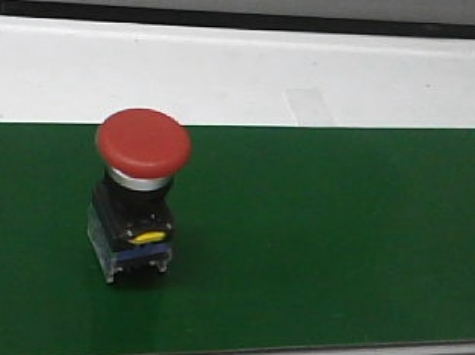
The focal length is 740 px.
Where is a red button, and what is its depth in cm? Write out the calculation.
Location: (142, 142)
Opposite edges: (97, 144), (189, 144)
Apparent span = 189 - 97 = 92 px
Real span: about 3.7 cm
Distance from the camera = focal length * real span / apparent span = 740 * 3.7 / 92 = 29.8 cm
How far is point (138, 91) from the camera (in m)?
0.54
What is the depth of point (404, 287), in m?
0.36
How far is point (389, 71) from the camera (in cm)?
60.1
